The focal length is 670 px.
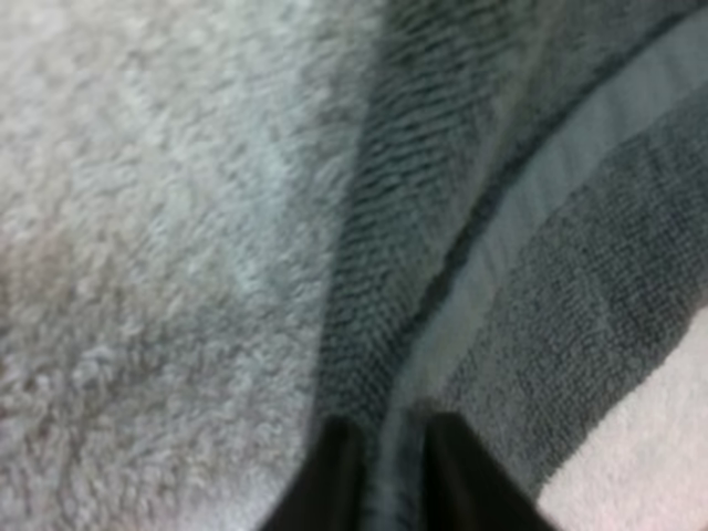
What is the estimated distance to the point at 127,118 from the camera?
0.312ft

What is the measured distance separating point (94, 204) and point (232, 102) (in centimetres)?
2.6

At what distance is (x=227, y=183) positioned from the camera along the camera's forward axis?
0.11 m

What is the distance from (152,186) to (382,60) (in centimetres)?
4.0

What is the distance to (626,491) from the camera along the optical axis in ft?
0.80

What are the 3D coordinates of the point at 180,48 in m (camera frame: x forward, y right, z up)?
(0.097, -0.027, 0.033)

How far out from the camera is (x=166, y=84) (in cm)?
9.7

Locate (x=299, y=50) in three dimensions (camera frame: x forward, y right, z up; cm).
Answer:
(11.0, -1.1, 3.7)

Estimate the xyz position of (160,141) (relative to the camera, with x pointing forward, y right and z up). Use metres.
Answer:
(0.099, -0.030, 0.020)

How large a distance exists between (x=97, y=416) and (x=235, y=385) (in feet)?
0.08

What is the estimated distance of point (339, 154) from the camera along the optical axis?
4.53 inches

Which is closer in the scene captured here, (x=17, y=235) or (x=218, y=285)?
(x=17, y=235)

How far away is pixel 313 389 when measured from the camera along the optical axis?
124 millimetres

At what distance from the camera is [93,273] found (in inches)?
3.84

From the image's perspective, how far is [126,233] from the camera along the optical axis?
0.325ft

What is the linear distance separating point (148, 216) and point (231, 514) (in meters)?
0.06

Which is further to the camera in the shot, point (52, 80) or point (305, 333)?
point (305, 333)

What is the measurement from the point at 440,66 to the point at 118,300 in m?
0.06

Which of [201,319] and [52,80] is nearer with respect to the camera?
[52,80]

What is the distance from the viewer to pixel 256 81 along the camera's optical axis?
10.6cm

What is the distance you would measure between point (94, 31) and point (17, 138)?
0.02 meters
